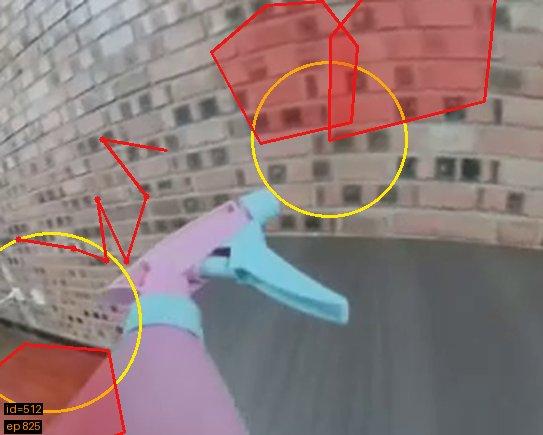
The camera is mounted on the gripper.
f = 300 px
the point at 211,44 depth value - 70.3 cm
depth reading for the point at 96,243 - 101.2 cm
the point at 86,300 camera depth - 115.9 cm
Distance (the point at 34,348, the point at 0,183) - 111.0 cm
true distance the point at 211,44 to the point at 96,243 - 79.3 cm
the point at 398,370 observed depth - 33.2 cm
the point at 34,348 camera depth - 133.8 cm
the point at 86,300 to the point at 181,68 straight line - 107.2 cm
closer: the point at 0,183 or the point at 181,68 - the point at 181,68
